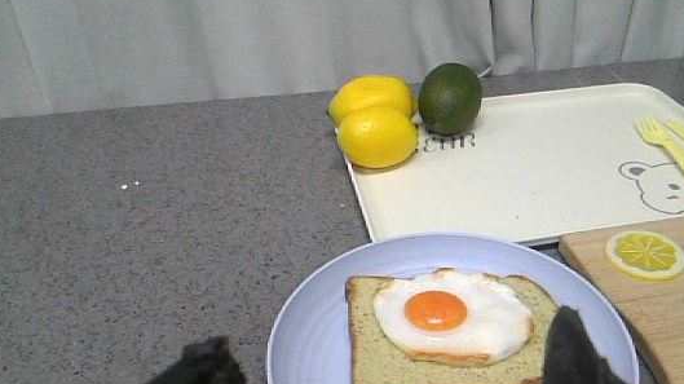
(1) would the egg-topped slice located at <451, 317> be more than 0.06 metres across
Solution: Yes.
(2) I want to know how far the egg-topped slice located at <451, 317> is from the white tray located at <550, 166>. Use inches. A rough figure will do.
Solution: 11
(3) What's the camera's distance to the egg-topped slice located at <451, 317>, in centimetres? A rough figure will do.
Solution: 40
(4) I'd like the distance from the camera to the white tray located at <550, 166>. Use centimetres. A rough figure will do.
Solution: 62
